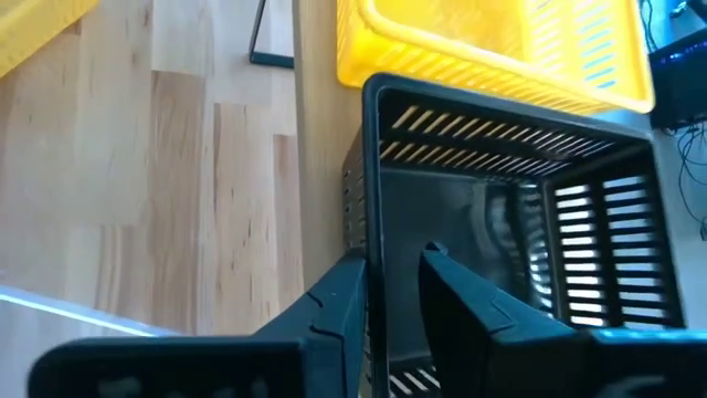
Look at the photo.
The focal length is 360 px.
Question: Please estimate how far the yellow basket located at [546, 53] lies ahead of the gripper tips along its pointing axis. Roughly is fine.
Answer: about 13 cm

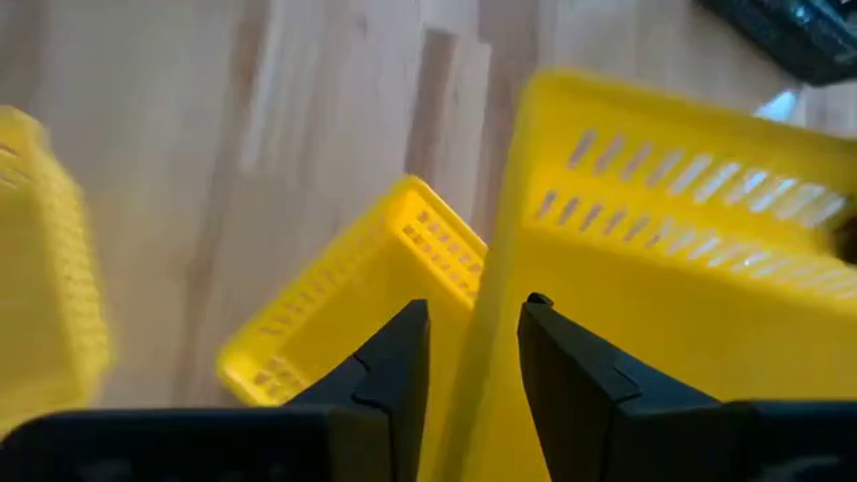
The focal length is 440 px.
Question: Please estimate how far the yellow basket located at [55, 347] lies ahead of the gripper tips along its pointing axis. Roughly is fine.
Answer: about 7 cm

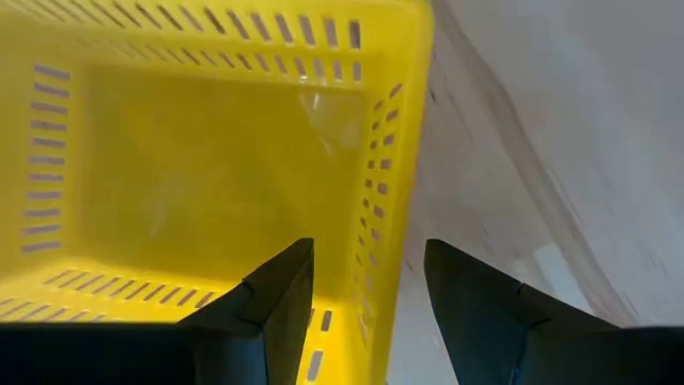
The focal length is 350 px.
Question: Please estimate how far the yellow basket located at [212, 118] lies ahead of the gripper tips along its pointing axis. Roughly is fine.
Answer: about 6 cm

